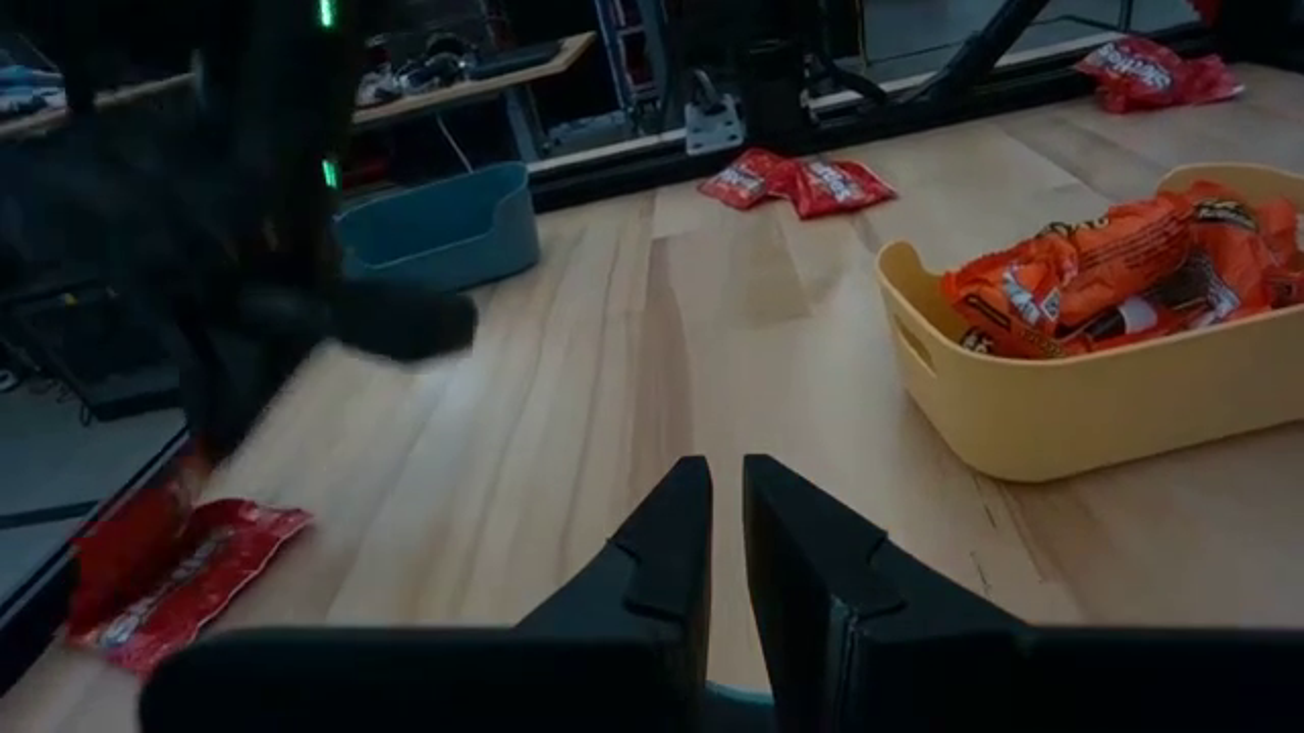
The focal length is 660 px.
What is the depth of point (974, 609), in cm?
5.9
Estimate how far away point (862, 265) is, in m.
0.383
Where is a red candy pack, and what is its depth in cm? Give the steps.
Pixel: (1148, 78)
Opposite edges: (1096, 78), (1223, 63)
Size in pixels = sqrt((1223 - 1096)^2 + (78 - 63)^2) = 128 px
Real size: about 8.9 cm
Depth = focal length * real size / size in pixels = 660 * 8.9 / 128 = 45.9 cm
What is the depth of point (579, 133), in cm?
349.5
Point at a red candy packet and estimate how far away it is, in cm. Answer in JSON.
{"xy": [214, 556], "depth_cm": 28.8}
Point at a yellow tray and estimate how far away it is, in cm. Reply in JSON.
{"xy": [1040, 420], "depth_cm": 20.1}
